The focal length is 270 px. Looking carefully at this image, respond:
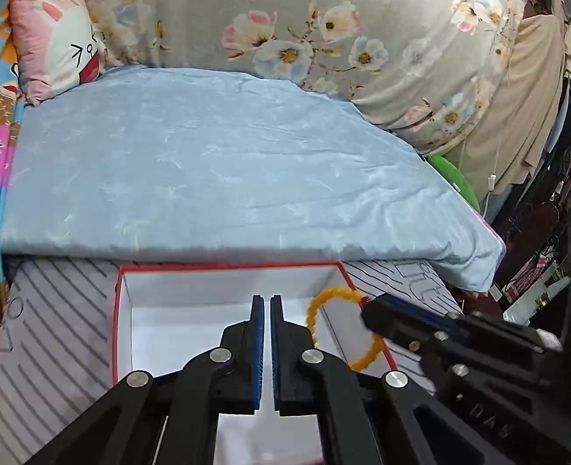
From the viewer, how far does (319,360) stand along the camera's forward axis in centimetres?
7.7

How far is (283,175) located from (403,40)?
0.923m

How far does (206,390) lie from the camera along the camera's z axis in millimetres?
61

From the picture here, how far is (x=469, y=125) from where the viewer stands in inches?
39.07

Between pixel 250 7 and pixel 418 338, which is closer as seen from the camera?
pixel 418 338

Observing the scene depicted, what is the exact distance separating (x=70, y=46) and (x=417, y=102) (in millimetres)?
1309

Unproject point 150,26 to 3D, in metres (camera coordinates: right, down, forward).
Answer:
(-0.436, -0.694, 0.617)

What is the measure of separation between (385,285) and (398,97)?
0.969m

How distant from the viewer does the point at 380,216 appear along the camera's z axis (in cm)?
47.6

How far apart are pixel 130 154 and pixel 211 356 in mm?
396

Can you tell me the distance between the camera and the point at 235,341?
90 mm

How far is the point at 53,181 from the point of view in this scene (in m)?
0.264

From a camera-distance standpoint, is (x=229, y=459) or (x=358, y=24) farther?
(x=358, y=24)

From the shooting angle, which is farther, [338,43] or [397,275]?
[338,43]

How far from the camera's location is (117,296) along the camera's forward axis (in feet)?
0.603

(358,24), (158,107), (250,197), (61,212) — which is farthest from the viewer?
(358,24)

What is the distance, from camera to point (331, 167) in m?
0.565

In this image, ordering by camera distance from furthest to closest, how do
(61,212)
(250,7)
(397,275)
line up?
(250,7)
(397,275)
(61,212)

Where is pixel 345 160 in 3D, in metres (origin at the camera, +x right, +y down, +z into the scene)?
(0.147, -0.174, 0.627)

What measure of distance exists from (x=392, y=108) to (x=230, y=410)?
1252mm

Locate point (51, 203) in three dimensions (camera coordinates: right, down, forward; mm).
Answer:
(-291, -37, 240)

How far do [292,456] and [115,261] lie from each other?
28.0 centimetres

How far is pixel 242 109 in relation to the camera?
675 millimetres
